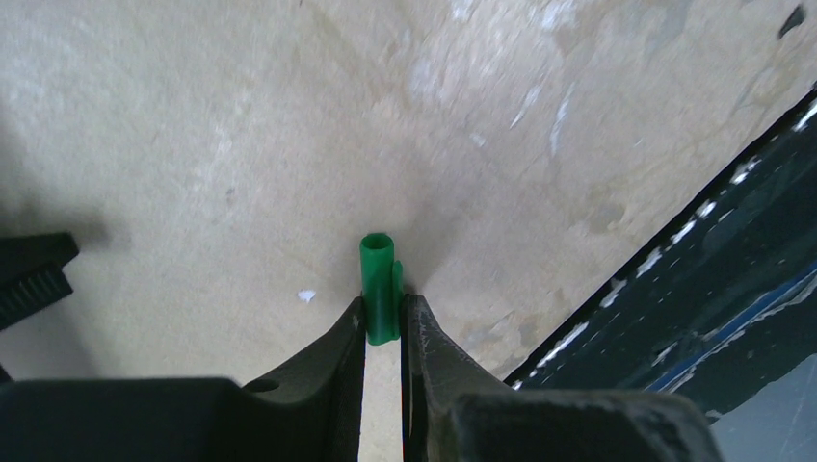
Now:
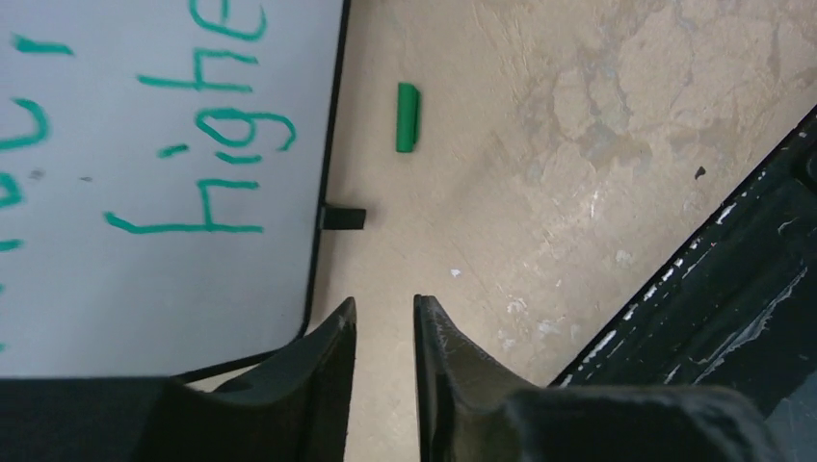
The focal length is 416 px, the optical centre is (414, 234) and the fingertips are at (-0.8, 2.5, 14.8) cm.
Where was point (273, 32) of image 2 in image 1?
out of view
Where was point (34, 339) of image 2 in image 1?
out of view
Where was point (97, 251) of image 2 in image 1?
out of view
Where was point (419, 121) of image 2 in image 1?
out of view
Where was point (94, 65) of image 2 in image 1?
out of view
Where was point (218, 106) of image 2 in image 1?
out of view
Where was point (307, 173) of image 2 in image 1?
out of view
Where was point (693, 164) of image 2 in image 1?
[782, 4]
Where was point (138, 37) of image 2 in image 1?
out of view
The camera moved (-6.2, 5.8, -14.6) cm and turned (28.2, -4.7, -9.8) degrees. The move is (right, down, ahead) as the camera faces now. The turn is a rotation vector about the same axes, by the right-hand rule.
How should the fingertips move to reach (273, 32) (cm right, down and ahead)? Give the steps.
Match in image 1: out of view, so can't triangulate
Estimated depth ≈ 19.8 cm
Right of the camera ≈ -6.8 cm
Down from the camera ≈ -9.8 cm
Offset = (right, down, depth) - fingertips = (-6.8, -9.8, 19.8) - (-0.8, 2.5, 14.8) = (-6.0, -12.3, 5.0) cm
If I closed now, would that point be between the fingertips? no
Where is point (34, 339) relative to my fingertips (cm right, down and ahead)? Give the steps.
Match in image 1: out of view, so can't triangulate
Estimated depth ≈ 14.5 cm
Right of the camera ≈ -13.5 cm
Down from the camera ≈ 3.7 cm
Offset = (right, down, depth) - fingertips = (-13.5, 3.7, 14.5) - (-0.8, 2.5, 14.8) = (-12.7, 1.2, -0.3) cm
If I closed now, would that point be between the fingertips? no
